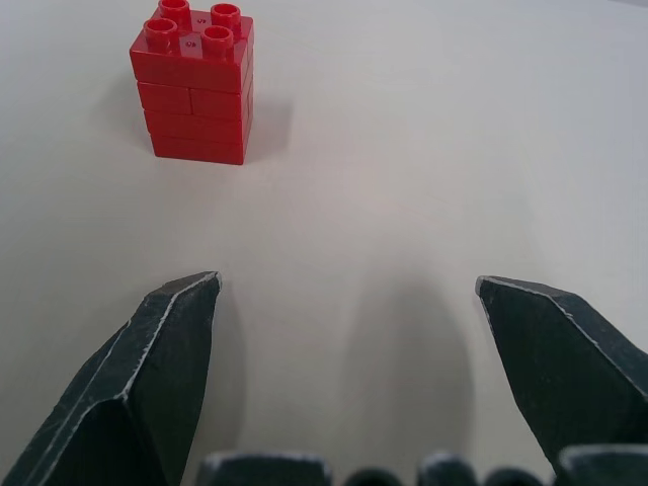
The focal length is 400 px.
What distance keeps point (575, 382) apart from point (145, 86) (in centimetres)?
12.8

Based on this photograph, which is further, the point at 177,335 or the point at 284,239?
the point at 284,239

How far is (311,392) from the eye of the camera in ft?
0.305

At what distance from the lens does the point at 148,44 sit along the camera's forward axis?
0.112 meters

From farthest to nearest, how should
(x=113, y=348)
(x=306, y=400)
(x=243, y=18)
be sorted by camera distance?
(x=243, y=18) → (x=306, y=400) → (x=113, y=348)

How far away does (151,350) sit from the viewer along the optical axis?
0.204 feet

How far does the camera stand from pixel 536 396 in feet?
0.249

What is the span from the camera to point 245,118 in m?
0.134

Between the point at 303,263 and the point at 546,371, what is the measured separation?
2.55 inches

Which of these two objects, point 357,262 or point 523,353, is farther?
point 357,262

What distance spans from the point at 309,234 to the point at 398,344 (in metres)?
0.041

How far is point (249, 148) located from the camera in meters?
0.142

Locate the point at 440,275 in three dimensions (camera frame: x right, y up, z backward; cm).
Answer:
(3.6, -1.0, -11.7)

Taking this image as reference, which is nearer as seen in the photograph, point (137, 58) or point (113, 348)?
point (113, 348)

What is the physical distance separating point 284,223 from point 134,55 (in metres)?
0.063

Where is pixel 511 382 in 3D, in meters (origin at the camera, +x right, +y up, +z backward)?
(0.041, -0.030, -0.084)

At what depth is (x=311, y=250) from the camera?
118 millimetres

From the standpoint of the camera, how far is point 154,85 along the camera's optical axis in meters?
0.117

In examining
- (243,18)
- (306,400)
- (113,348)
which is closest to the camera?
(113,348)

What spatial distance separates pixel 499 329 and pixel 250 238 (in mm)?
70

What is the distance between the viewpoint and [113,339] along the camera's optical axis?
64mm

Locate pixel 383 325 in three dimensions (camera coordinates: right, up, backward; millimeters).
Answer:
(17, -22, -105)
